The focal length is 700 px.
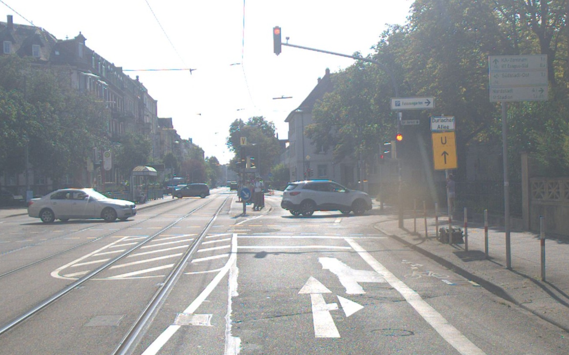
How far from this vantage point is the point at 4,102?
5065 centimetres

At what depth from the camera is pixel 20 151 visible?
58902 millimetres

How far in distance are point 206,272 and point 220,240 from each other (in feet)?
21.5

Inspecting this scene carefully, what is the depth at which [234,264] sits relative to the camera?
13.6 metres

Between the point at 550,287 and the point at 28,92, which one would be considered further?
the point at 28,92

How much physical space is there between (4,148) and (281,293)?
49.4 m

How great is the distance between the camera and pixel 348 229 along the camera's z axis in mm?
23347

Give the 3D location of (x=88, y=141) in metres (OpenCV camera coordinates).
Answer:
(-19.92, -3.45, 72.61)

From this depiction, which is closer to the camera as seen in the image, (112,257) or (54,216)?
(112,257)

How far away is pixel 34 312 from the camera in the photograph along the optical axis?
343 inches

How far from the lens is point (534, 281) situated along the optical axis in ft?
33.5

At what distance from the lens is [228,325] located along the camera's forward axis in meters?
7.93

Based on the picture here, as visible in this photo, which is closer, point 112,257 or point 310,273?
point 310,273

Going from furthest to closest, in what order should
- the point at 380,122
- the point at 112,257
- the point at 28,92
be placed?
the point at 28,92 → the point at 380,122 → the point at 112,257

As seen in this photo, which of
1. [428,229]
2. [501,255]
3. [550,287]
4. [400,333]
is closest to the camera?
[400,333]

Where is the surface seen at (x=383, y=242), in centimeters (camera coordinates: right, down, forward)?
(262, 164, 1842)

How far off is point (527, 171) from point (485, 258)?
6.13 meters

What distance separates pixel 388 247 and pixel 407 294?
731 centimetres

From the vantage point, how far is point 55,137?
6399 cm

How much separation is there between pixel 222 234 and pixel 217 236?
2.78 ft

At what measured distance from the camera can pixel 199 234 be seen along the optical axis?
21825 mm

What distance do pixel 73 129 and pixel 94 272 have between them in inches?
2298

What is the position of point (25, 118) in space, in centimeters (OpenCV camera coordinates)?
(-1939, -424, 5380)
